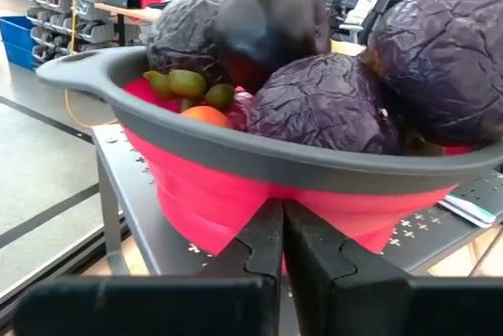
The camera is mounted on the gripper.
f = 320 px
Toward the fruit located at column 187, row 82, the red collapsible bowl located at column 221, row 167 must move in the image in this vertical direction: up.
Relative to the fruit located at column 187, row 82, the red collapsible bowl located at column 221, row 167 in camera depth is closer.
